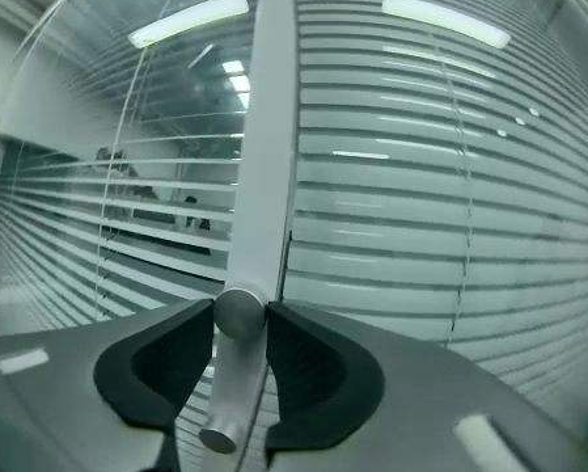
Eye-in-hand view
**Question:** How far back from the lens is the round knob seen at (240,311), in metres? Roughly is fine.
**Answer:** Approximately 0.11 metres.

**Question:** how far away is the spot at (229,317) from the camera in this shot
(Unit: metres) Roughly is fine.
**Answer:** It's 0.11 metres away.

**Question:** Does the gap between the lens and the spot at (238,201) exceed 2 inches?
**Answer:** Yes.

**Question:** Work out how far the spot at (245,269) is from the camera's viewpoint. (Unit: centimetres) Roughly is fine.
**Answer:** The camera is 12 centimetres from the spot at (245,269).

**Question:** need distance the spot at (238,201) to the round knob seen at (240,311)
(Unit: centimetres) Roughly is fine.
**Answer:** 6 centimetres or so.

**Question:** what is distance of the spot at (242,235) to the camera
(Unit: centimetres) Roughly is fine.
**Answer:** That's 11 centimetres.

